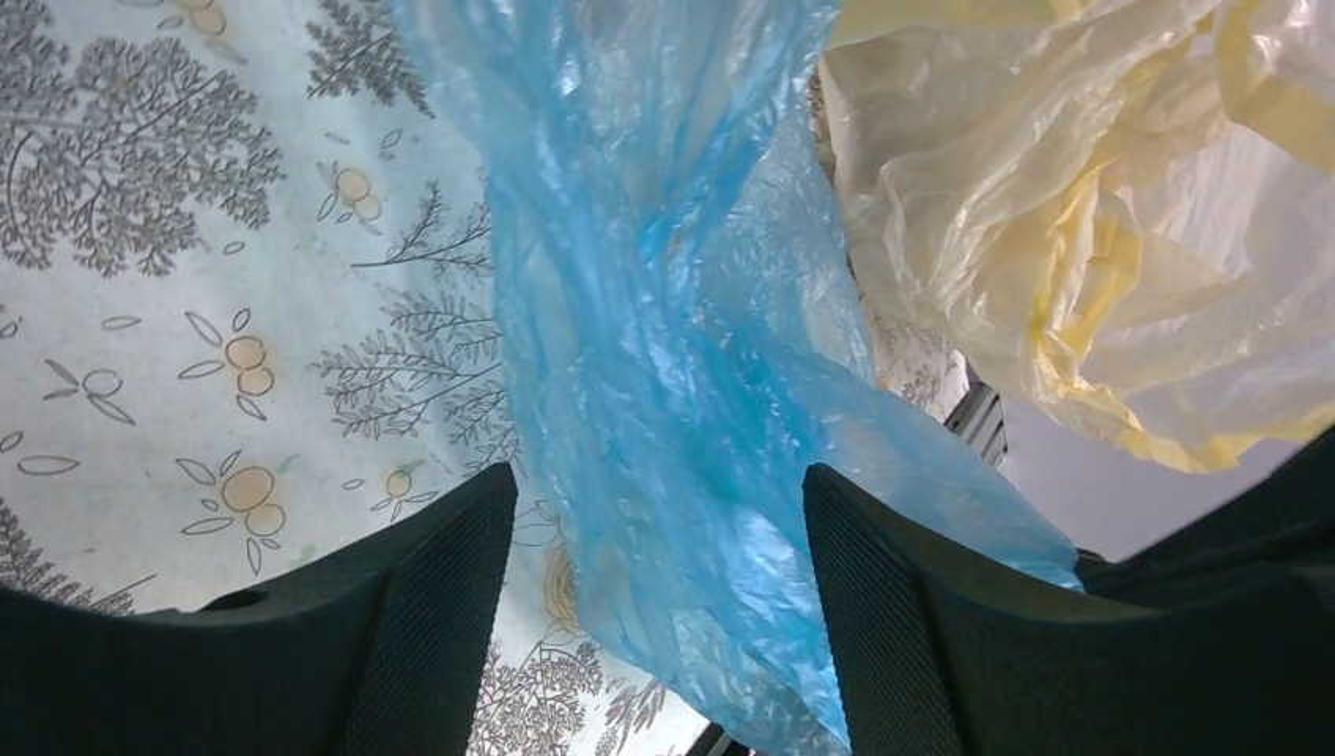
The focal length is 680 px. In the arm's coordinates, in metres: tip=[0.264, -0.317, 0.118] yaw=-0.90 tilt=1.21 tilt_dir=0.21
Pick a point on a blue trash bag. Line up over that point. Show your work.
Blue trash bag: at (688, 353)
Where the gripper would land: (412, 468)
Gap right in the image ≈ 0.042 m
Gap up in the image ≈ 0.034 m
Image right, in the arm's axes = (cos(yaw), sin(yaw)) = (cos(-0.90), sin(-0.90)) = (0.622, -0.783)
Image up, in the arm's axes = (-sin(yaw), cos(yaw)) = (0.783, 0.622)
Move = gap right × image right + gap up × image up = 0.042 × (0.622, -0.783) + 0.034 × (0.783, 0.622) = (0.053, -0.012) m
New position = tip + move = (0.264, -0.317) + (0.053, -0.012) = (0.317, -0.329) m
Distance to move = √(0.053² + (-0.012)²) = 0.054 m
Lined up before the move (within 0.02 m)? 0.054 ≥ 0.02, so no
